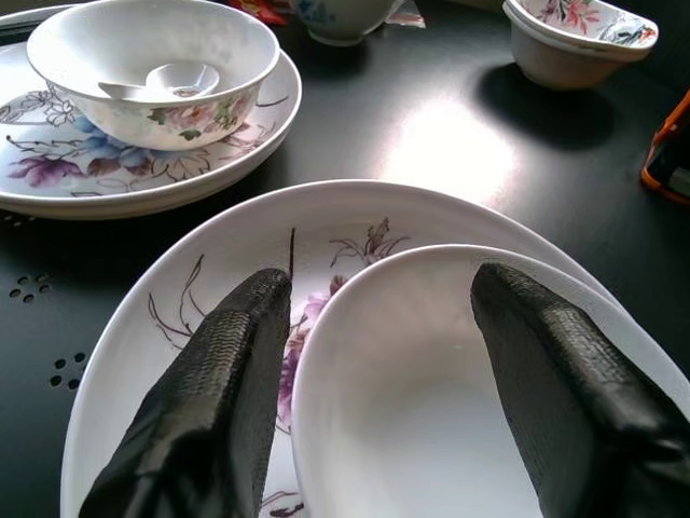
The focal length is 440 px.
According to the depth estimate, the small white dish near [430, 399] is 171 mm from the camera.
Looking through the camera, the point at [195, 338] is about 70 mm away.
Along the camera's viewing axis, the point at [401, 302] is 165 mm out.
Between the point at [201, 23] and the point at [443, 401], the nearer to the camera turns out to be the point at [443, 401].
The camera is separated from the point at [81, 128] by 265 mm.
